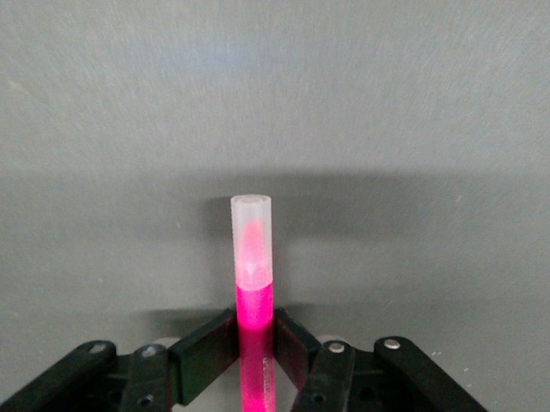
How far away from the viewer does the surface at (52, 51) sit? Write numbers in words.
twelve centimetres
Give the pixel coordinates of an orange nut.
not in frame
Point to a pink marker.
(251, 258)
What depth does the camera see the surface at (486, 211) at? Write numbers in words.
fifteen centimetres
